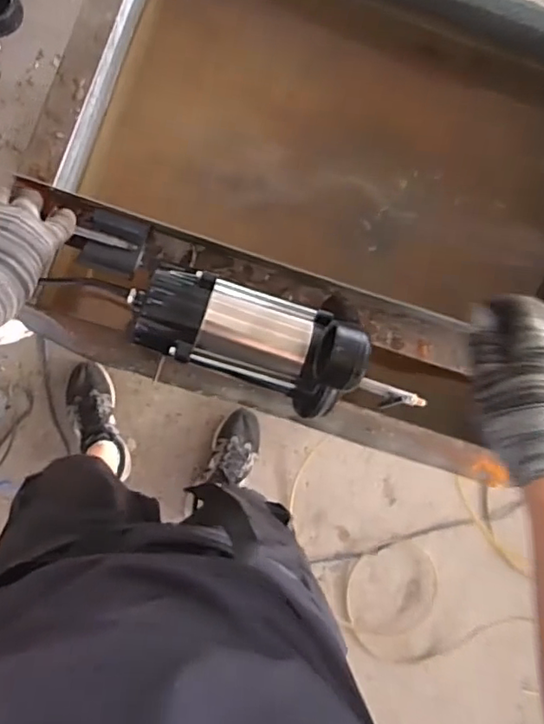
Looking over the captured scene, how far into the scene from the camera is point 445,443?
643 mm

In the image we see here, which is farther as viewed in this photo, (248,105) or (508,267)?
(508,267)

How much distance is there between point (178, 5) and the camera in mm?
720

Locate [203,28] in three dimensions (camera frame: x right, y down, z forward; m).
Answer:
(-0.100, -0.485, 0.740)

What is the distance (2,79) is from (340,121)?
984mm

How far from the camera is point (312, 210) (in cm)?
81.5

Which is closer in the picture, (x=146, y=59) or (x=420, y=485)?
(x=146, y=59)

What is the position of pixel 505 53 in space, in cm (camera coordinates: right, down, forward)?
(32.2, -42.9, 73.2)

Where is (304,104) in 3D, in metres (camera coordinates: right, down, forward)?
(0.048, -0.382, 0.777)

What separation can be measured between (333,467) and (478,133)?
0.87 metres

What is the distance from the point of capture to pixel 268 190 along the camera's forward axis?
815 millimetres

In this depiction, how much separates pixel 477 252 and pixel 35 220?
26.09 inches

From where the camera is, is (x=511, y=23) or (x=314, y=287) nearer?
(x=314, y=287)

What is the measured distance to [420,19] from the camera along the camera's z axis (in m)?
0.70

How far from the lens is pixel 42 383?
1.36m

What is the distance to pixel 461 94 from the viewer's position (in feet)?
2.53

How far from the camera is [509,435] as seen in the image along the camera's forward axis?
1.423 ft

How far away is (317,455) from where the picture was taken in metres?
1.42

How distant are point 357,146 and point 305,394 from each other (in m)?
0.43

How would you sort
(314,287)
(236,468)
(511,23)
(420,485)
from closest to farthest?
1. (314,287)
2. (511,23)
3. (236,468)
4. (420,485)

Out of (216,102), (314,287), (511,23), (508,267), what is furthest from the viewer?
(508,267)

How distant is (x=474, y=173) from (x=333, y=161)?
0.22 meters

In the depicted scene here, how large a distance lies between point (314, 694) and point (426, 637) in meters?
1.23
